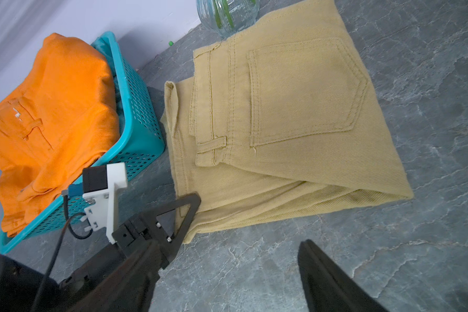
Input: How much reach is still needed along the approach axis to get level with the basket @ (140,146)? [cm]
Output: Around 18.0cm forward.
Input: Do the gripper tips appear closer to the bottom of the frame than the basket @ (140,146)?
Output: Yes.
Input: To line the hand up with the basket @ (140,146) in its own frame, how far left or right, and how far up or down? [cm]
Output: Shift 13.2cm left and 2.2cm down.
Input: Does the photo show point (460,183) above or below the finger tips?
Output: In the photo, point (460,183) is above the finger tips.
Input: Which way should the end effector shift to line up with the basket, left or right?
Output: It's left for the basket.
